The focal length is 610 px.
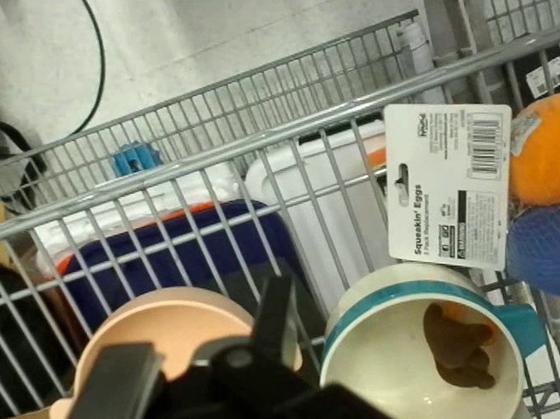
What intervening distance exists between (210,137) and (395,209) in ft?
2.26

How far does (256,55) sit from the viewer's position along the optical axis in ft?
3.48

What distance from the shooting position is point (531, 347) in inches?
13.84

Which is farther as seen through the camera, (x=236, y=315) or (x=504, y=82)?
(x=504, y=82)

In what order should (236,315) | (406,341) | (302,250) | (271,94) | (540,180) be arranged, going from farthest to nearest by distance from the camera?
(271,94), (302,250), (406,341), (236,315), (540,180)

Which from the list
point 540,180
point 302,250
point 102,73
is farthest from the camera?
point 102,73

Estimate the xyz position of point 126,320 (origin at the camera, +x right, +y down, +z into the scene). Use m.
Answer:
(-0.091, 0.067, 0.375)

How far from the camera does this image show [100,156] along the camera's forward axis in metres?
1.10

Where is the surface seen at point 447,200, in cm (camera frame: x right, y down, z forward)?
(10.2, -0.5, 36.1)

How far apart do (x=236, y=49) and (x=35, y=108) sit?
382mm

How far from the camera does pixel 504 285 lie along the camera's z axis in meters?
0.37

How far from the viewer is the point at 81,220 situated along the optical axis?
0.84 metres

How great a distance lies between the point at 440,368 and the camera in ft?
1.32

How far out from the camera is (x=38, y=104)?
114.8 centimetres

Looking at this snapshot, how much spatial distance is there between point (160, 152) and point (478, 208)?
30.65 inches

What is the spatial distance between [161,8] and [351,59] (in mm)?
344

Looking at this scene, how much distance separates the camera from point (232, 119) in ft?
3.33

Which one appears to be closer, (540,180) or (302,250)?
(540,180)

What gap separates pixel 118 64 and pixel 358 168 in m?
0.53

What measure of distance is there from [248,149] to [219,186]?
0.44m

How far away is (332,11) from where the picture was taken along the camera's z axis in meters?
1.03

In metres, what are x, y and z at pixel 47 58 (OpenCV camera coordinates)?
(-0.397, -0.261, 1.122)

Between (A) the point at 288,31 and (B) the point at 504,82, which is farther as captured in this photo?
(A) the point at 288,31
